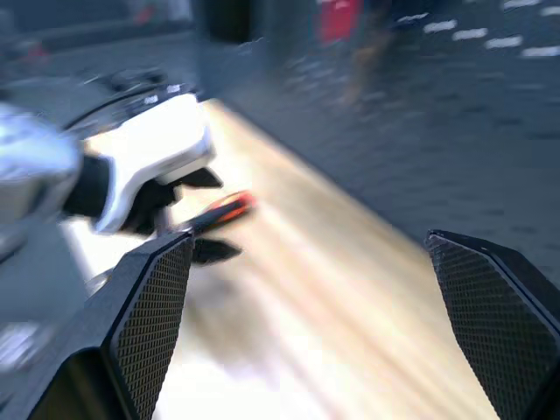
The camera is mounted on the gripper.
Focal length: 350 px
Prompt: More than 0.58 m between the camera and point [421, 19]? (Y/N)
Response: N

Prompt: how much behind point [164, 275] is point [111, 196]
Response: ~0.144 m

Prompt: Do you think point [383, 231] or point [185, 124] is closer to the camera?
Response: point [185, 124]

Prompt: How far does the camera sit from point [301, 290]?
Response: ~0.333 m

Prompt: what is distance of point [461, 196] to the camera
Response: ~0.286 m

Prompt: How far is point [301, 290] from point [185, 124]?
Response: ~0.193 m

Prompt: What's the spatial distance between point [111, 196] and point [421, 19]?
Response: ~0.248 m

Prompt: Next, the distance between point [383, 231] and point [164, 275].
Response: ~0.336 m

